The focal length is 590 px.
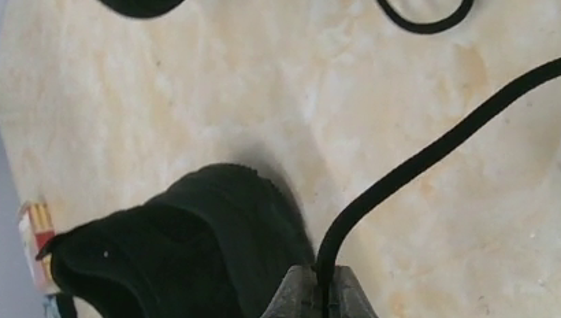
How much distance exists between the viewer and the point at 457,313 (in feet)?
0.782

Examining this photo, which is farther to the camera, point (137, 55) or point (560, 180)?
point (137, 55)

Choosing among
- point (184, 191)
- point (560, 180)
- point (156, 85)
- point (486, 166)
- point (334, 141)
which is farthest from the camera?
point (156, 85)

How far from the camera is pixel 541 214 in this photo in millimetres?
203

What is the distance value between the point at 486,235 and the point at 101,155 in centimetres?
40.2

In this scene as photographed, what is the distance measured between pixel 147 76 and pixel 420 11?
10.27 inches

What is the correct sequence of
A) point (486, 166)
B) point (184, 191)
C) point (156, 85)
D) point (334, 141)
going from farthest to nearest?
point (156, 85) > point (184, 191) > point (334, 141) > point (486, 166)

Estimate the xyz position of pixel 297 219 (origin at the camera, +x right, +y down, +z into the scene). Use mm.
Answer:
(10, 33, 318)

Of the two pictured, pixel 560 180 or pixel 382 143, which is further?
pixel 382 143

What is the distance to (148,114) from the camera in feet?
1.493

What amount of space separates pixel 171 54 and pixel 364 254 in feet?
0.685

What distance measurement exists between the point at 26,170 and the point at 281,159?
53.1 cm

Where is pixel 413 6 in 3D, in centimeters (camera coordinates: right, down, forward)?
(5.5, -6.2, 24.0)

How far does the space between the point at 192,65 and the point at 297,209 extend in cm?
13.2

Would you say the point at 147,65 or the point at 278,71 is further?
the point at 147,65

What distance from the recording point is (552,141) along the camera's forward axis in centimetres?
19.7

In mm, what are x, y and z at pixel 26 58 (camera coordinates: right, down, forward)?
(-280, -110, 695)

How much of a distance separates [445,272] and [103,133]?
1.227ft

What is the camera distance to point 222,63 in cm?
36.3

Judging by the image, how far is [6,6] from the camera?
28.85 inches

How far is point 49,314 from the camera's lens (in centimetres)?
69.2

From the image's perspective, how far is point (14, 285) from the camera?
0.811 m

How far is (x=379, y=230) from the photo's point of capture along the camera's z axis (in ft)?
0.889
